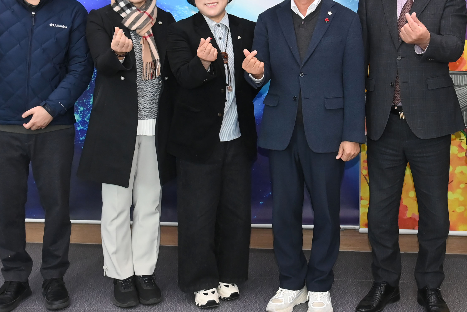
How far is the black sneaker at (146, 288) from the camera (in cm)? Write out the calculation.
Edges: (148, 274), (148, 305)
True span across the view ≈ 14.5 cm
Span in the image = 305 - 274 = 31 px
Focal length ≈ 740 px
Depth = focal length · true span / span in the image = 740 · 14.5 / 31 = 346.1 cm
